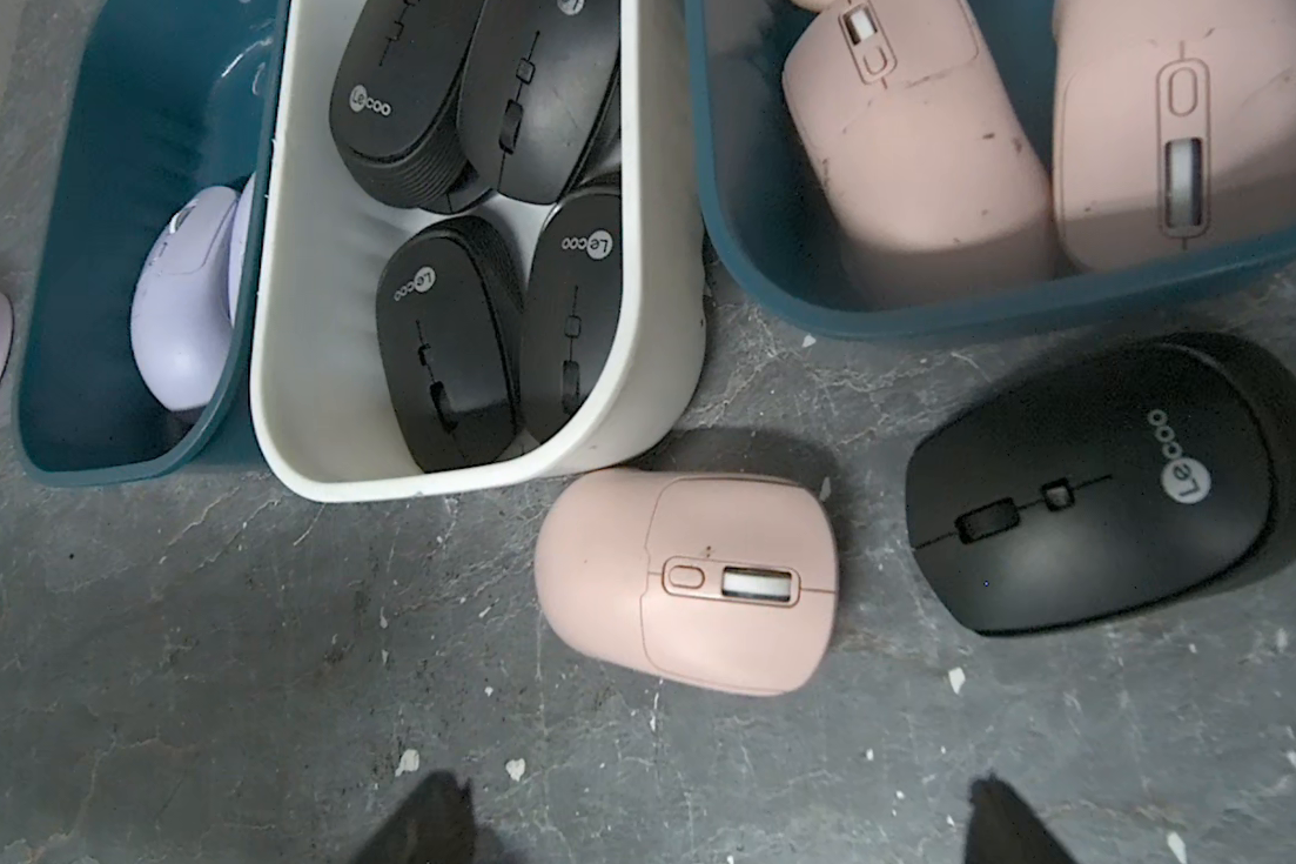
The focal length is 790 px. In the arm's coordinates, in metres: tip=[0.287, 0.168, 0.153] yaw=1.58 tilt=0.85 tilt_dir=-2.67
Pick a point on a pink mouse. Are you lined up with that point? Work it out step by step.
Pink mouse: pixel (687, 578)
Going straight down, the gripper lands at: (958, 694)
Offset right in the picture ≈ -0.067 m
Offset up in the picture ≈ 0.029 m
Picture right, in the arm's axes = (cos(yaw), sin(yaw)) = (cos(1.58), sin(1.58)) = (-0.009, 1.000)
Picture up, in the arm's axes = (-sin(yaw), cos(yaw)) = (-1.000, -0.009)
Move = offset right * picture right + offset up * picture up = -0.067 * (-0.009, 1.000) + 0.029 * (-1.000, -0.009) = (-0.028, -0.067) m
Target = tip + move = (0.287, 0.168) + (-0.028, -0.067) = (0.259, 0.101) m
Length of the move = sqrt((-0.028)^2 + (-0.067)^2) = 0.073 m
Lined up (within 0.02 m)? 0.073 >= 0.02, so no
